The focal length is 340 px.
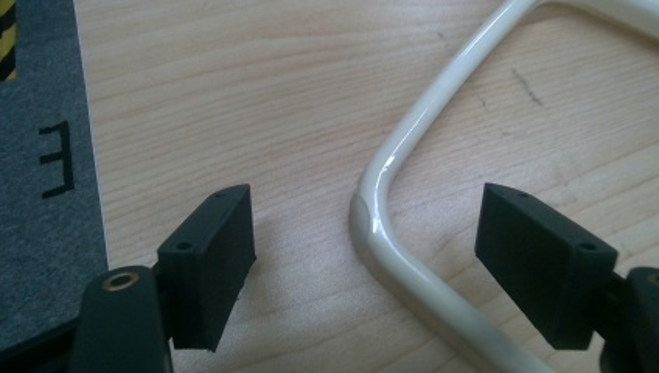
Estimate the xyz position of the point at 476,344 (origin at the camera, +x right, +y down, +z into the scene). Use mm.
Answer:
(41, 44, 94)

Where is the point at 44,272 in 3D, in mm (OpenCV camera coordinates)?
(-592, 178, 692)

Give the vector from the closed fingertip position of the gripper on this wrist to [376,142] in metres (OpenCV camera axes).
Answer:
(0.008, -0.024, 0.015)

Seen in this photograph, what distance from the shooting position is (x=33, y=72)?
857 mm

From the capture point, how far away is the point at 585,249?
6.2cm

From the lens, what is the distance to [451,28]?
15.0cm

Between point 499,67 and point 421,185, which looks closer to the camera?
point 421,185

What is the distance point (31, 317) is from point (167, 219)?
2.620 ft

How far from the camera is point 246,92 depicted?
5.40 inches

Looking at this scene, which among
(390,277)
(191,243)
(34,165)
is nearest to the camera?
(191,243)

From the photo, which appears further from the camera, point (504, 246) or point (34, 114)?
point (34, 114)

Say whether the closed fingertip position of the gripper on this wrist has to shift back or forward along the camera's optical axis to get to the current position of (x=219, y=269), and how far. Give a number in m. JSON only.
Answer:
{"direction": "back", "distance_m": 0.041}

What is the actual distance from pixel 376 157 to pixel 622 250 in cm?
8.8

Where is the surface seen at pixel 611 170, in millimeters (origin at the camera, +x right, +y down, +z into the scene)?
(103, -6, 123)

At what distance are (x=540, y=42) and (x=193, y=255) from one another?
0.16 metres

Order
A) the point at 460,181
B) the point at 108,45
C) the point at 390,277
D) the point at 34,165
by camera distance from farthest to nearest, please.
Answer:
the point at 34,165
the point at 108,45
the point at 460,181
the point at 390,277

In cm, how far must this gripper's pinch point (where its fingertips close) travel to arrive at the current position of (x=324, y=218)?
1.3

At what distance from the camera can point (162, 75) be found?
140 millimetres

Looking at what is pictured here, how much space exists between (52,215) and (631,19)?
95.4cm

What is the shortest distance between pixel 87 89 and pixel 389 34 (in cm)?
12.9

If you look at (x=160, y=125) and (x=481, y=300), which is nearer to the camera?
(x=481, y=300)

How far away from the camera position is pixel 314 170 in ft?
0.41

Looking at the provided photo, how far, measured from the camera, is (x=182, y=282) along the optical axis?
6.4 cm

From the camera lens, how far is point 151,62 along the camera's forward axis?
0.469 feet

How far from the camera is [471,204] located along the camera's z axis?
0.12m

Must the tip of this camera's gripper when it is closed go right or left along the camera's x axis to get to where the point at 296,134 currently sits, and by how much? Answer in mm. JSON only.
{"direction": "left", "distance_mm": 23}

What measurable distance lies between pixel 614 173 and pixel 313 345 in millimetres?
124
